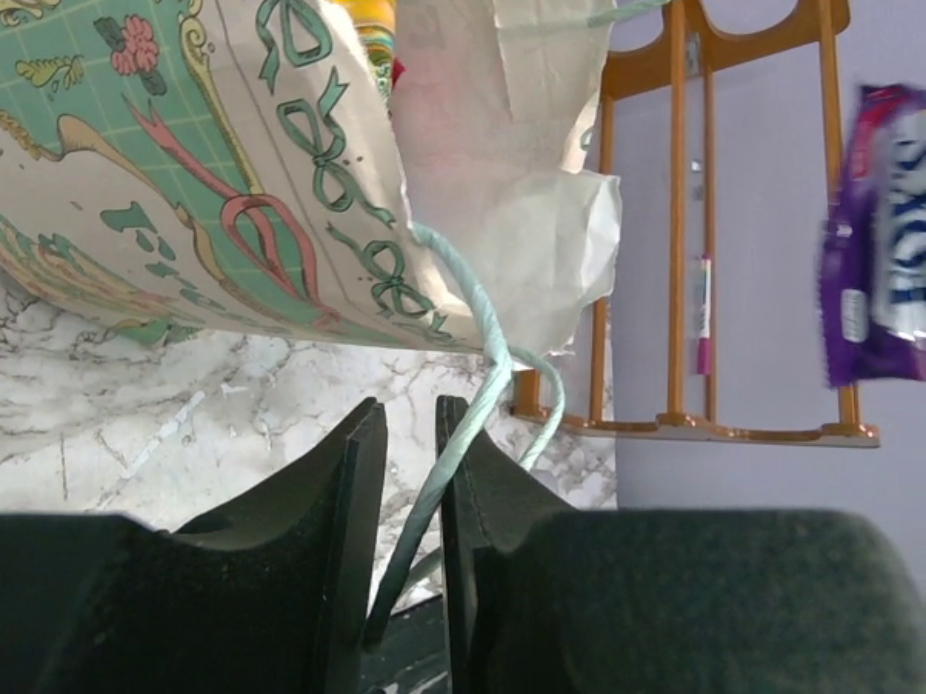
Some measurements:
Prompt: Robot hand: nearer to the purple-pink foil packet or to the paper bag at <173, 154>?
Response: The paper bag

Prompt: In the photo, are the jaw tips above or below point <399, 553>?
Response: Above

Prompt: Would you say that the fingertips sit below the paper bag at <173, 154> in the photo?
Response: Yes

